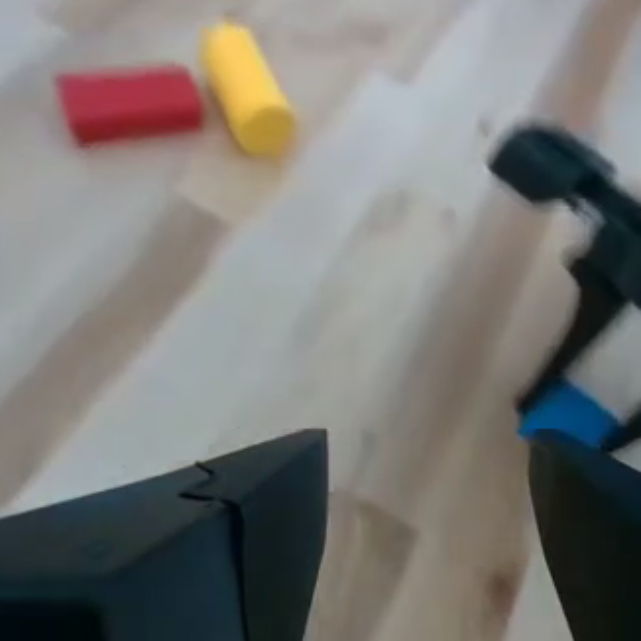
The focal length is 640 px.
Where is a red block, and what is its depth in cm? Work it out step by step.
Pixel: (140, 103)
Edges: (64, 111), (199, 96)
Apparent span = √((199 - 64)² + (111 - 96)²) = 136 px
True span ≈ 6.0 cm
Depth = focal length × true span / apparent span = 640 × 6.0 / 136 = 28.2 cm
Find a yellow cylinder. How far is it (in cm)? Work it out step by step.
Pixel: (250, 97)
Edges: (221, 102), (272, 77)
Apparent span = √((272 - 221)² + (102 - 77)²) = 57 px
True span ≈ 2.7 cm
Depth = focal length × true span / apparent span = 640 × 2.7 / 57 = 30.3 cm
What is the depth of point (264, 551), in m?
0.070
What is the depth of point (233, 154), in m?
0.310
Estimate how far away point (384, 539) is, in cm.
23.8
